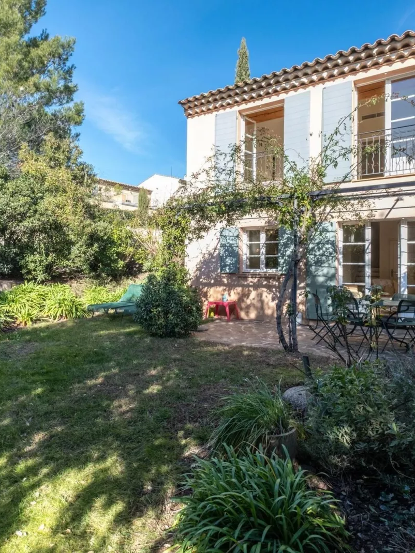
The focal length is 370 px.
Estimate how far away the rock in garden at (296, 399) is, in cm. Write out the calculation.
Opposite edges: (282, 398), (311, 398)
Real span: about 25.6 cm
Apparent span = 311 - 282 = 29 px
Depth = focal length * real span / apparent span = 370 * 25.6 / 29 = 326.6 cm
